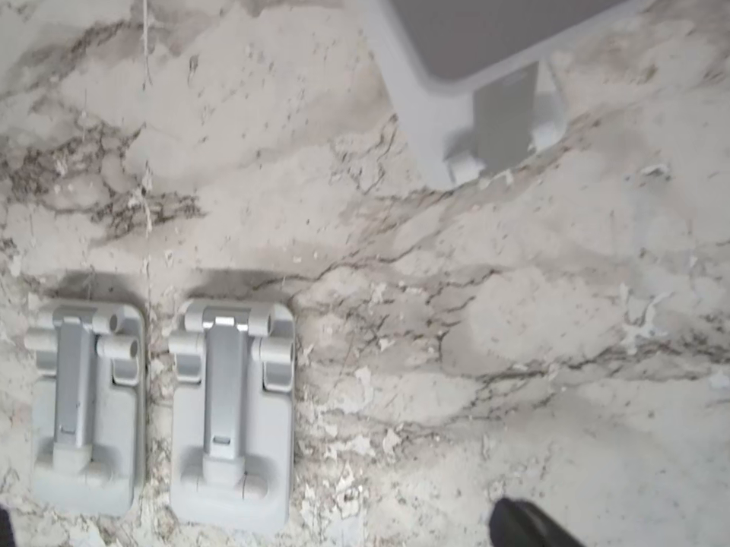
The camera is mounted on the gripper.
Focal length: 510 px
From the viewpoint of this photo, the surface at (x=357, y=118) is twenty-six centimetres away.
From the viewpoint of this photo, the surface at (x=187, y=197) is twenty-seven centimetres away.
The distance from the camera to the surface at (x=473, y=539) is thirty centimetres.
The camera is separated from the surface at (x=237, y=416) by twenty-six centimetres.
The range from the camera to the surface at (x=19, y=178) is twenty-six centimetres.
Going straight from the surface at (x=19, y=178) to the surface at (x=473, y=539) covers thirty-two centimetres.
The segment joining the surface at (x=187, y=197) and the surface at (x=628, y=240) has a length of twenty-one centimetres.
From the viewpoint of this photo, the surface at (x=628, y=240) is twenty-seven centimetres away.
